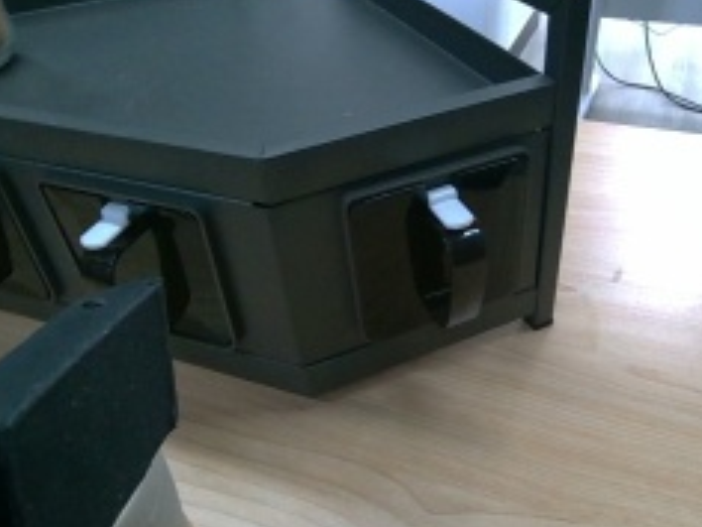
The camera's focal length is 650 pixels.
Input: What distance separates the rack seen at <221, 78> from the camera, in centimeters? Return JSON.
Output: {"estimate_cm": 29.3}
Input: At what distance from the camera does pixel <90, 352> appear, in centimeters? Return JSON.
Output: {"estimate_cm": 7.6}
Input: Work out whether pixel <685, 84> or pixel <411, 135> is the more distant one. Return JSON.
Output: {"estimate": "pixel <685, 84>"}
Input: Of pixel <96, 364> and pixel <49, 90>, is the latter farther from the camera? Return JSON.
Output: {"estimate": true}
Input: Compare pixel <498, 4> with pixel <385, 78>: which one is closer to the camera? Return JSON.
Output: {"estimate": "pixel <385, 78>"}
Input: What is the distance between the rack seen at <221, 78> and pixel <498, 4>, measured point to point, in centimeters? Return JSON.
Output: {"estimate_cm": 187.1}
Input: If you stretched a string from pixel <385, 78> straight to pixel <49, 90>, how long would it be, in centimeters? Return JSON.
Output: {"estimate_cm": 14.7}
